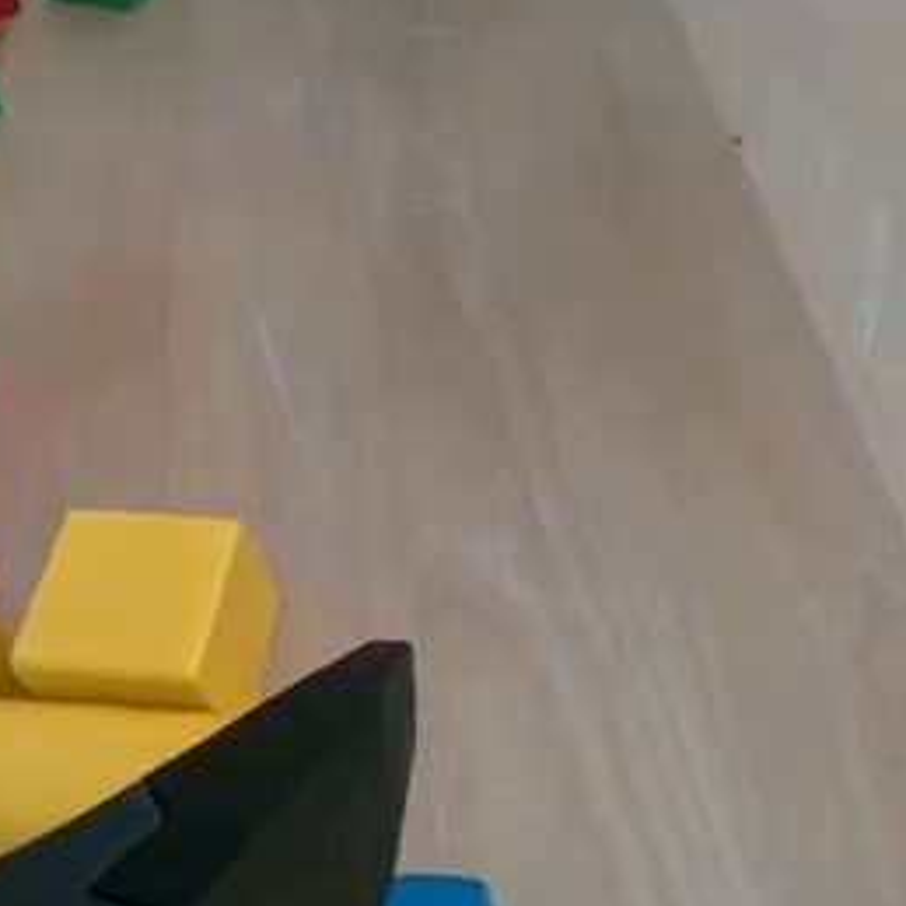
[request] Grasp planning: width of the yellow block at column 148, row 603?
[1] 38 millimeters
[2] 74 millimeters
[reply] 1
